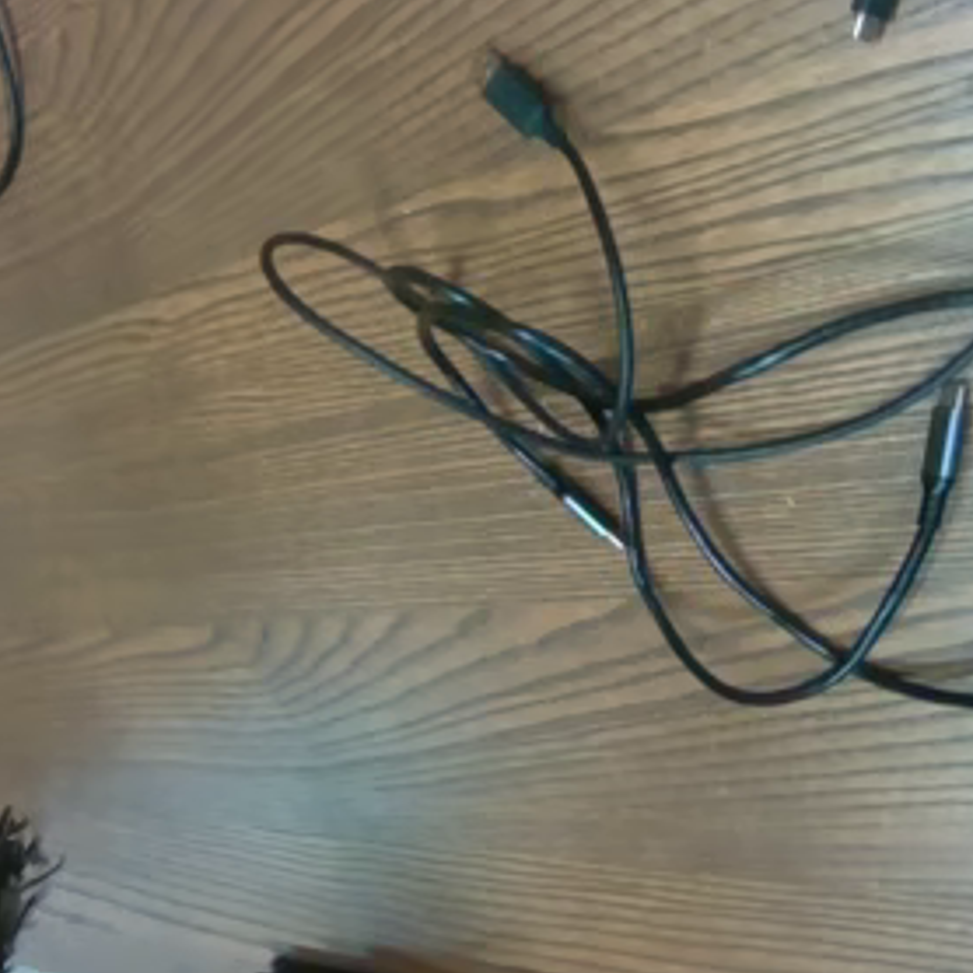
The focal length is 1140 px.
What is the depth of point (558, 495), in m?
0.423
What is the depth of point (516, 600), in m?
0.458
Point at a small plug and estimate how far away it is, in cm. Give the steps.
Pixel: (516, 99)
Opposite edges: (486, 70), (566, 138)
Size in the image = √((566 - 486)² + (138 - 70)²) = 105 px
Real size ≈ 3.5 cm
Depth = focal length · real size / size in the image = 1140 · 3.5 / 105 = 38.0 cm
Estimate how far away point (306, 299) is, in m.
0.467
